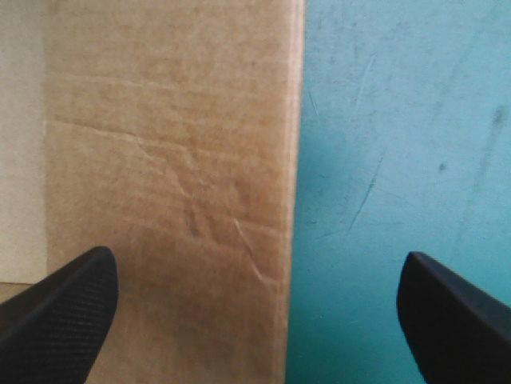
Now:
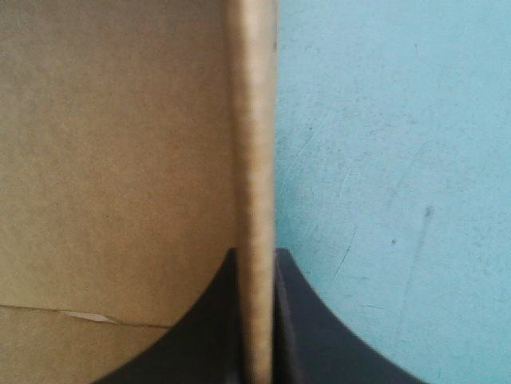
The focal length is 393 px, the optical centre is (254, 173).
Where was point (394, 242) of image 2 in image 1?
[442, 167]
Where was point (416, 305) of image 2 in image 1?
[470, 252]
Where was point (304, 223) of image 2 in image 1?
[303, 152]
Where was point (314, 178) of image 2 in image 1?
[314, 77]
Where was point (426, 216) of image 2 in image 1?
[496, 122]
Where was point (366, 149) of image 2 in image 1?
[401, 16]
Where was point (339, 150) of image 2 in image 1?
[356, 24]
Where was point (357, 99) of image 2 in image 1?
out of view
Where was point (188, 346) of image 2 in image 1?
on the gripper
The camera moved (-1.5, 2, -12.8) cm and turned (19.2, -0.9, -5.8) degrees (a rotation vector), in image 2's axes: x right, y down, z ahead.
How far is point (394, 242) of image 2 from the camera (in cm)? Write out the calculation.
Match in image 1: (442, 167)
Lens distortion: small
With the camera's turn undone = (442, 167) rotated by (-19.2, 0.9, 5.8) degrees = (454, 325)
Disparity in y = 325 - 242 = 83 px
Pixels from centre = 325 - 173 = 152 px
Depth = (focal length × move down - pixels from centre × move ahead) / disparity = (393 × 2 - 152 × (-12.8)) / 83 = (786 - (-1945.6)) / 83 = 2731.6 / 83 = 32.9 cm
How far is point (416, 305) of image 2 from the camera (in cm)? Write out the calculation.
Match in image 1: (470, 252)
Lens distortion: small
With the camera's turn undone = (470, 252) rotated by (-19.2, 0.9, 5.8) degrees = (494, 434)
Disparity in y = 434 - 305 = 129 px
Pixels from centre = 434 - 173 = 261 px
Depth = (focal length × move down - pixels from centre × move ahead) / disparity = (393 × 2 - 261 × (-12.8)) / 129 = (786 - (-3340.8)) / 129 = 4126.8 / 129 = 32.0 cm
